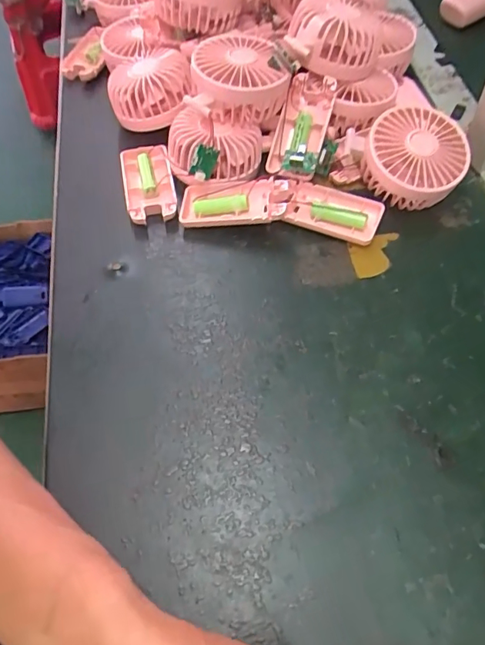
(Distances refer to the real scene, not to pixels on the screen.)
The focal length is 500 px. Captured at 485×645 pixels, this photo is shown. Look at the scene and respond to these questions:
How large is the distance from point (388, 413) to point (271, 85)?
0.293 metres

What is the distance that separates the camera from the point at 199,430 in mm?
353

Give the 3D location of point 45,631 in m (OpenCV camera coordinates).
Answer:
(-0.093, 0.146, 0.232)

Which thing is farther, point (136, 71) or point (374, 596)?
point (136, 71)

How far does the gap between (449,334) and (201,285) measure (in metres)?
0.202

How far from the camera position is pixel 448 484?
329mm

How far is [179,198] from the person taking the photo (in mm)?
466

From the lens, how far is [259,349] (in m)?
0.386

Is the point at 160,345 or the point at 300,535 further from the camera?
the point at 160,345

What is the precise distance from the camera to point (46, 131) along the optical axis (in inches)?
66.56

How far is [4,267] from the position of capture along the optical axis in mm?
1076

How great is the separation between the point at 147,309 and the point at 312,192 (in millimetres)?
190

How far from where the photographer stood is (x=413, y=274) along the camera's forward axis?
425 mm

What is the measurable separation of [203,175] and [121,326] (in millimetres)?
154

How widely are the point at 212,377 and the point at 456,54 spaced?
2.033 ft

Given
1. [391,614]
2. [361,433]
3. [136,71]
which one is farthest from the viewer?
[136,71]

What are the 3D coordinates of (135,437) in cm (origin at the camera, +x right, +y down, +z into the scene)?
(-7.8, 8.3, 36.1)

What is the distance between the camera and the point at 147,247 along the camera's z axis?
446mm

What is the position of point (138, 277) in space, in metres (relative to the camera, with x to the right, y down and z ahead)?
(-0.089, -0.038, 0.426)

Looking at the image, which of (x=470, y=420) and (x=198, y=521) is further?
(x=470, y=420)

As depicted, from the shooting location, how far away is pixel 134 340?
1.291 feet

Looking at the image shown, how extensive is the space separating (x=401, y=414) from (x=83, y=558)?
8.93 inches

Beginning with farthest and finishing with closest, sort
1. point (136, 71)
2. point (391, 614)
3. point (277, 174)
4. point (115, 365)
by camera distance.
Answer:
point (136, 71)
point (277, 174)
point (115, 365)
point (391, 614)
